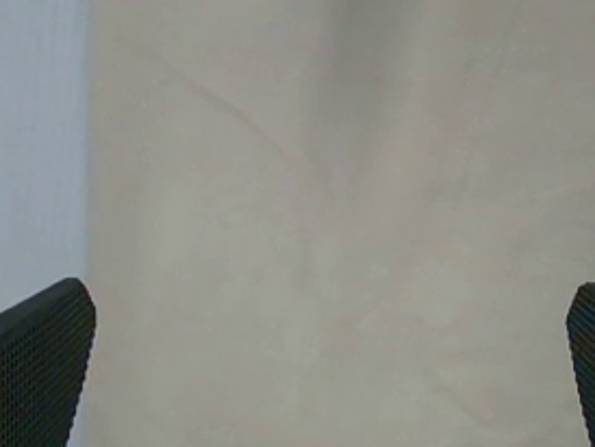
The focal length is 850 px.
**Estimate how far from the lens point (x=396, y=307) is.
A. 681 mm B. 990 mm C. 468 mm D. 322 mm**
D.

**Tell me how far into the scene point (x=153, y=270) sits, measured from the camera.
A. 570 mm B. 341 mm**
B.

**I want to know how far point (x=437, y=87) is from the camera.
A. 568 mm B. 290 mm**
B.

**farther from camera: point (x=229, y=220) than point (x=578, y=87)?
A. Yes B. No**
A.

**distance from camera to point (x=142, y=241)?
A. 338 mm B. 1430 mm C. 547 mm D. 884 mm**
A.

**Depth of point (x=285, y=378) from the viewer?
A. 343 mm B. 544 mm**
A.

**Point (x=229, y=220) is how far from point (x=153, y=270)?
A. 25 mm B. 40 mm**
B.

